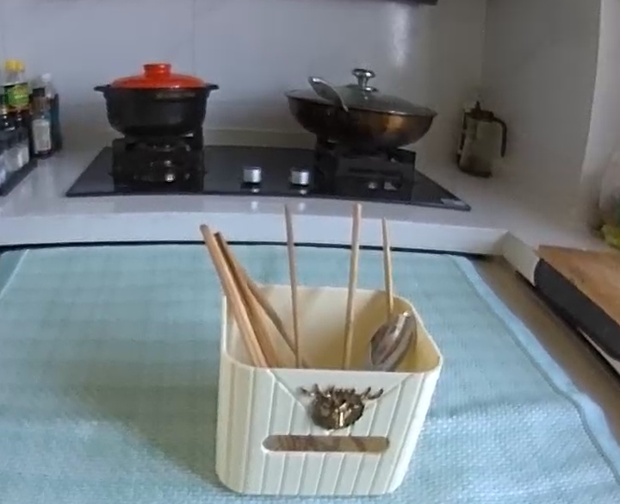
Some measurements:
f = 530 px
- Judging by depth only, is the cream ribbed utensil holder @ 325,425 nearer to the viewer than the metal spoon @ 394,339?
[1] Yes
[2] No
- [1]
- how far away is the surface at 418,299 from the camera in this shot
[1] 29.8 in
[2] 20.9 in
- [1]
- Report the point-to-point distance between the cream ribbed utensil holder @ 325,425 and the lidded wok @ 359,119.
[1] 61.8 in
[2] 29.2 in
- [2]
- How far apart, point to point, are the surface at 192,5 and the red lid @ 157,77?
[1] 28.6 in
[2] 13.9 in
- [2]
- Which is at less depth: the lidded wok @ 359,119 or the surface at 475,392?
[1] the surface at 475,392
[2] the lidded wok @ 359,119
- [1]
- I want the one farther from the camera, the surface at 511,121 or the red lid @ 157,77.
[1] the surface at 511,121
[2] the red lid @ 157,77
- [1]
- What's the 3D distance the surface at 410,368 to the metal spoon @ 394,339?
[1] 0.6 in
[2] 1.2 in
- [2]
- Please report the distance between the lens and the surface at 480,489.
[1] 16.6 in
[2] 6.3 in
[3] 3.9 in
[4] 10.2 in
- [1]
